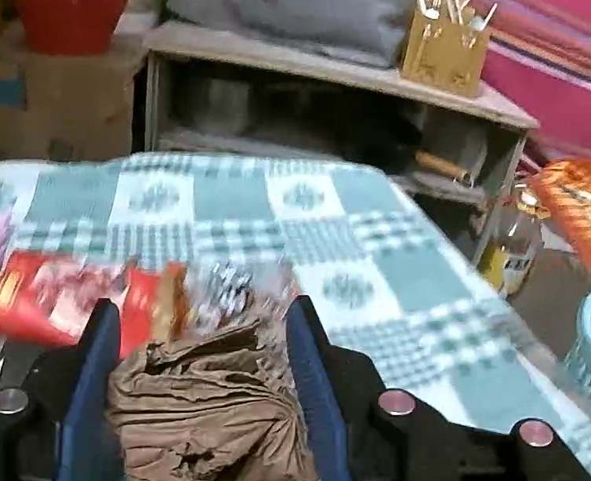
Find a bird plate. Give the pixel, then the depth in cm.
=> no bird plate in this image
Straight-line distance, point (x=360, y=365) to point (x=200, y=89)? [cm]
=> around 91.5 centimeters
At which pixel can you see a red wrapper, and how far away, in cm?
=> (x=45, y=305), 23.3 centimeters
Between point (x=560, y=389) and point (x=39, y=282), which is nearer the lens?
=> point (x=39, y=282)
